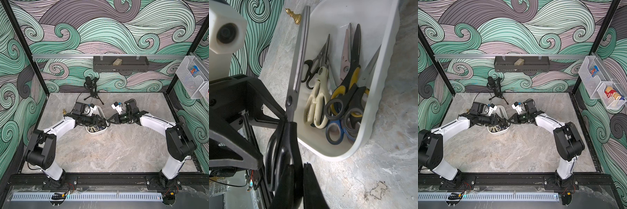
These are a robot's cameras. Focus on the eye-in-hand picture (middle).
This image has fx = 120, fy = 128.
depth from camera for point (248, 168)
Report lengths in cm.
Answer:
10.3 cm
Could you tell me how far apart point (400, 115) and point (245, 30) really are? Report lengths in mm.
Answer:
210 mm
